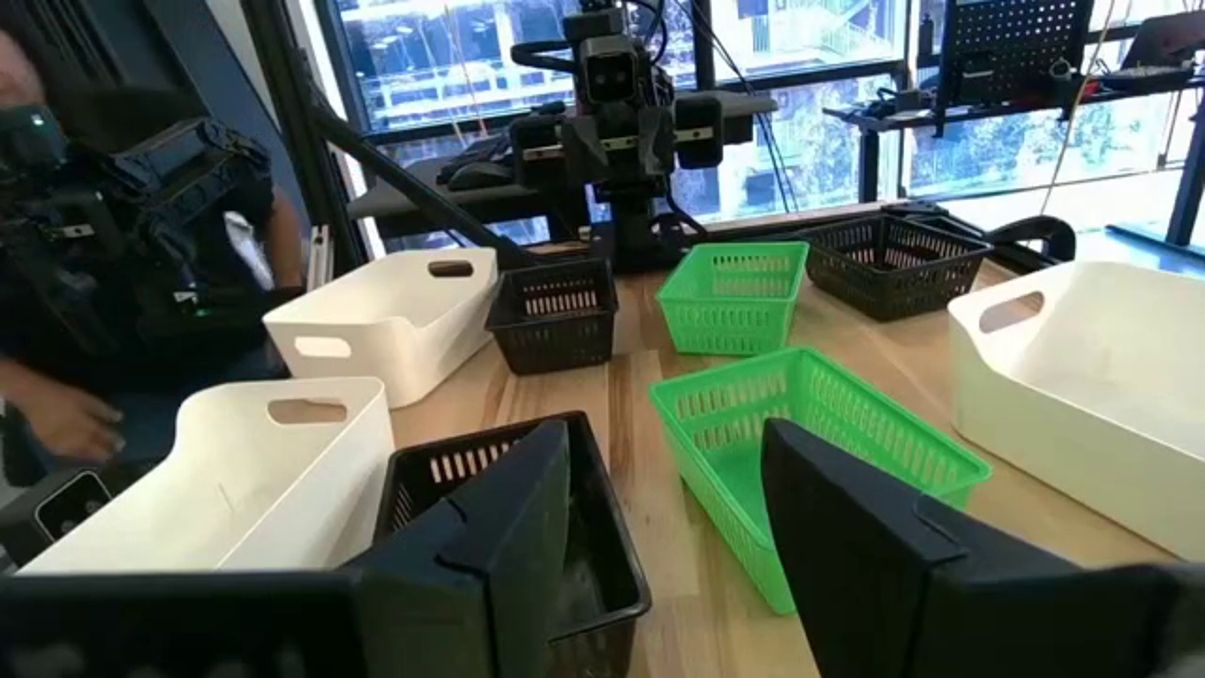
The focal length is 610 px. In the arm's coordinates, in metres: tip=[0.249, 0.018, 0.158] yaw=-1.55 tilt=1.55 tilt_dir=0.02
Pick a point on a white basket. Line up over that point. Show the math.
White basket: pixel (1077, 383)
Going straight down, the gripper lands: below the image
Error right in the image ~ 0.283 m
Error up in the image ~ 0.270 m
Image right, in the arm's axes = (cos(yaw), sin(yaw)) = (cos(-1.55), sin(-1.55)) = (0.021, -1.000)
Image up, in the arm's axes = (-sin(yaw), cos(yaw)) = (1.000, 0.021)
Move = error right * image right + error up * image up = 0.283 * (0.021, -1.000) + 0.270 * (1.000, 0.021) = (0.276, -0.277) m
New position = tip + move = (0.249, 0.018) + (0.276, -0.277) = (0.525, -0.259) m
Distance to move = sqrt(0.276**2 + (-0.277)**2) = 0.391 m
Lined up to begin with (within 0.02 m)? 0.391 >= 0.02, so no
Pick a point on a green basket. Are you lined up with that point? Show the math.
Green basket: pixel (750, 302)
Going straight down, the gripper lands: below the image
Error right in the image ~ 0.087 m
Error up in the image ~ 0.370 m
Image right, in the arm's axes = (cos(yaw), sin(yaw)) = (cos(-1.55), sin(-1.55)) = (0.021, -1.000)
Image up, in the arm's axes = (-sin(yaw), cos(yaw)) = (1.000, 0.021)
Move = error right * image right + error up * image up = 0.087 * (0.021, -1.000) + 0.370 * (1.000, 0.021) = (0.372, -0.079) m
New position = tip + move = (0.249, 0.018) + (0.372, -0.079) = (0.621, -0.061) m
Distance to move = sqrt(0.372**2 + (-0.079)**2) = 0.380 m
Lined up (within 0.02 m)? 0.380 >= 0.02, so no
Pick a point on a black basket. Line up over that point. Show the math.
Black basket: pixel (550, 322)
Going straight down, the gripper lands: below the image
Error right in the image ~ -0.074 m
Error up in the image ~ 0.379 m
Image right, in the arm's axes = (cos(yaw), sin(yaw)) = (cos(-1.55), sin(-1.55)) = (0.021, -1.000)
Image up, in the arm's axes = (-sin(yaw), cos(yaw)) = (1.000, 0.021)
Move = error right * image right + error up * image up = -0.074 * (0.021, -1.000) + 0.379 * (1.000, 0.021) = (0.377, 0.082) m
New position = tip + move = (0.249, 0.018) + (0.377, 0.082) = (0.626, 0.100) m
Distance to move = sqrt(0.377**2 + 0.082**2) = 0.386 m
Lined up to begin with (within 0.02 m)? 0.386 >= 0.02, so no
